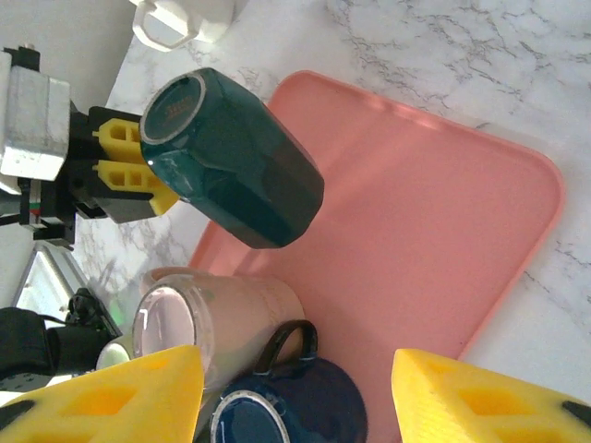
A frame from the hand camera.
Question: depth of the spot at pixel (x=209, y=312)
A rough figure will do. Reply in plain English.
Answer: Looking through the camera, the spot at pixel (x=209, y=312) is about 24cm away.

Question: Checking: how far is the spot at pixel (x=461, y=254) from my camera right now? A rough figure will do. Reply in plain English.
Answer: The camera is separated from the spot at pixel (x=461, y=254) by 25cm.

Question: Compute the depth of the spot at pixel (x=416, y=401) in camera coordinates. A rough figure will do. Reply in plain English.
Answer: The spot at pixel (x=416, y=401) is at a depth of 8cm.

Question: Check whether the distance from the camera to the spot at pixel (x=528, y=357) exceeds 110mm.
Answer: yes

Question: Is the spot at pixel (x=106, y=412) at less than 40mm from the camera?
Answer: no

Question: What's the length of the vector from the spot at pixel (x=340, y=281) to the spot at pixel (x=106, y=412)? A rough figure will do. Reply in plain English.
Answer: The 3D distance between the spot at pixel (x=340, y=281) and the spot at pixel (x=106, y=412) comes to 25cm.

